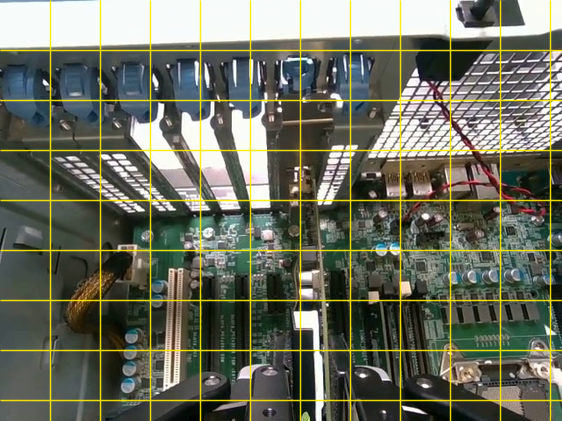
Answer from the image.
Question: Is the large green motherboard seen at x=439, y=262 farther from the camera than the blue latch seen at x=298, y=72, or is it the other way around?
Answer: large green motherboard

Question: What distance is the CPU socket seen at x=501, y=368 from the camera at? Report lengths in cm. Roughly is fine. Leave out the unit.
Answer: 21

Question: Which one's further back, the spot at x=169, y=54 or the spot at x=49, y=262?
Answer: spot at x=49, y=262

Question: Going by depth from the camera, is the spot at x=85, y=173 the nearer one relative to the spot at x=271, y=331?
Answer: Yes.

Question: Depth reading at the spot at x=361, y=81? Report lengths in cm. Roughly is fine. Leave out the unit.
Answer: 13

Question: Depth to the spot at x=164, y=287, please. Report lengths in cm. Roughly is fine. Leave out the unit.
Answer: 22

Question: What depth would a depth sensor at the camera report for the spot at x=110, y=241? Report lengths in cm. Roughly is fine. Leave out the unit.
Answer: 22

